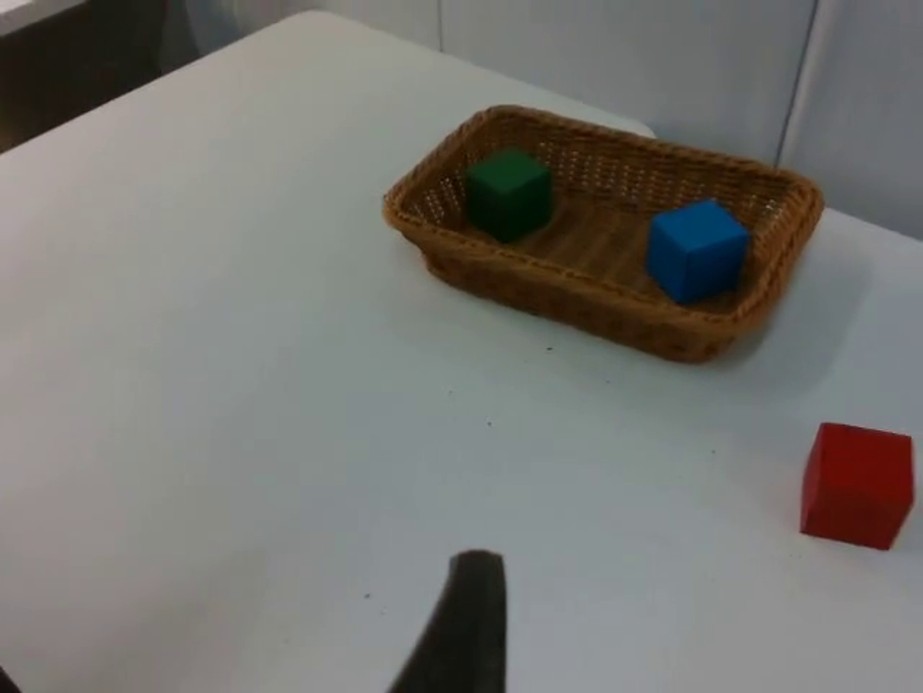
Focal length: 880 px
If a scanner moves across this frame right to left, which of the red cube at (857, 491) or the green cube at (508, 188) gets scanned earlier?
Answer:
the red cube
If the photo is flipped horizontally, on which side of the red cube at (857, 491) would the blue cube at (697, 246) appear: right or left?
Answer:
right
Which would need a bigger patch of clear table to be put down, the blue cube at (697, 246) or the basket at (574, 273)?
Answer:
the basket
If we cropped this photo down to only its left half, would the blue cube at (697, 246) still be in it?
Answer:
no
